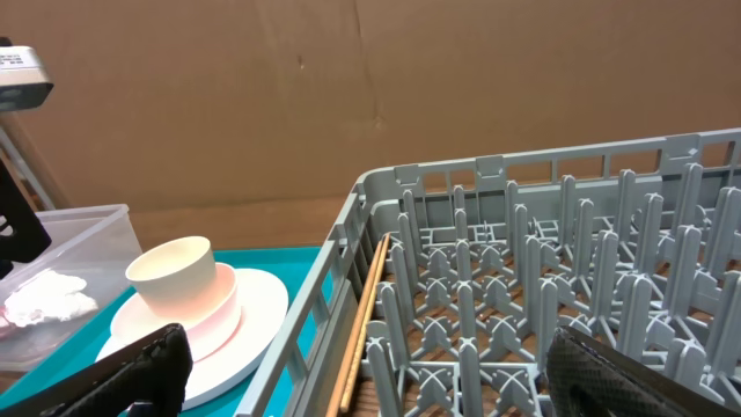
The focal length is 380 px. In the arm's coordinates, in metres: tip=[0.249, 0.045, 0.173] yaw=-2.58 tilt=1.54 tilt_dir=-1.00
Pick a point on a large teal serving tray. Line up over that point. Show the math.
Large teal serving tray: at (286, 262)
Where the gripper would land: below the image
Offset right in the image ≈ -0.145 m
Offset up in the image ≈ 0.339 m
Image right, in the arm's axes = (cos(yaw), sin(yaw)) = (cos(-2.58), sin(-2.58)) = (-0.846, -0.533)
Image up, in the arm's axes = (-sin(yaw), cos(yaw)) = (0.533, -0.846)
Move = offset right * image right + offset up * image up = -0.145 * (-0.846, -0.533) + 0.339 * (0.533, -0.846) = (0.303, -0.210) m
New position = tip + move = (0.249, 0.045) + (0.303, -0.210) = (0.552, -0.165) m
Distance to move = sqrt(0.303^2 + (-0.210)^2) = 0.369 m
Lined up before the move (within 0.02 m)? 0.369 >= 0.02, so no
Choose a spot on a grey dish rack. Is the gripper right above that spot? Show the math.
Grey dish rack: at (629, 235)
Where the gripper would land: below the image
Offset right in the image ≈ 0.241 m
Offset up in the image ≈ 0.264 m
Image right, in the arm's axes = (cos(yaw), sin(yaw)) = (cos(-2.58), sin(-2.58)) = (-0.846, -0.533)
Image up, in the arm's axes = (-sin(yaw), cos(yaw)) = (0.533, -0.846)
Move = offset right * image right + offset up * image up = 0.241 * (-0.846, -0.533) + 0.264 * (0.533, -0.846) = (-0.063, -0.352) m
New position = tip + move = (0.249, 0.045) + (-0.063, -0.352) = (0.186, -0.307) m
Distance to move = sqrt((-0.063)^2 + (-0.352)^2) = 0.358 m
Lined up (within 0.02 m)? 0.358 >= 0.02, so no
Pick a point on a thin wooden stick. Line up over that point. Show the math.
Thin wooden stick: at (379, 258)
Where the gripper would land: below the image
Offset right in the image ≈ -0.019 m
Offset up in the image ≈ 0.285 m
Image right, in the arm's axes = (cos(yaw), sin(yaw)) = (cos(-2.58), sin(-2.58)) = (-0.846, -0.533)
Image up, in the arm's axes = (-sin(yaw), cos(yaw)) = (0.533, -0.846)
Move = offset right * image right + offset up * image up = -0.019 * (-0.846, -0.533) + 0.285 * (0.533, -0.846) = (0.168, -0.231) m
New position = tip + move = (0.249, 0.045) + (0.168, -0.231) = (0.417, -0.186) m
Distance to move = sqrt(0.168^2 + (-0.231)^2) = 0.286 m
Lined up before the move (within 0.02 m)? 0.286 >= 0.02, so no
